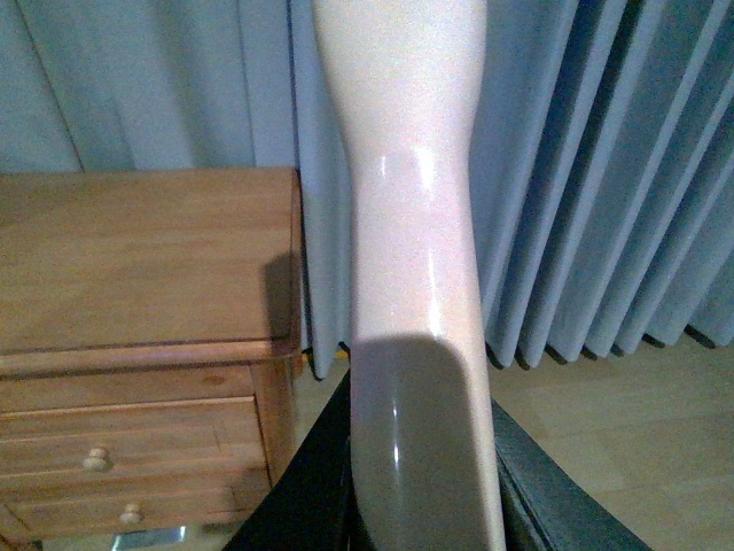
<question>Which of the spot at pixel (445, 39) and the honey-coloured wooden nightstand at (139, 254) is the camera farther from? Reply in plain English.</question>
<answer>The honey-coloured wooden nightstand at (139, 254).</answer>
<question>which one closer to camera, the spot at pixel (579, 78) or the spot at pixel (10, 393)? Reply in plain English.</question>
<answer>The nearer one is the spot at pixel (10, 393).</answer>
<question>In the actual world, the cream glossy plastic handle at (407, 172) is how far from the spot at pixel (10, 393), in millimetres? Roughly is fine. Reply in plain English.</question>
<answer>About 560 millimetres.</answer>
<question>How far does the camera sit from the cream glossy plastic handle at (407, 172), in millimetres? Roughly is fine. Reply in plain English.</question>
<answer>Roughly 83 millimetres.</answer>
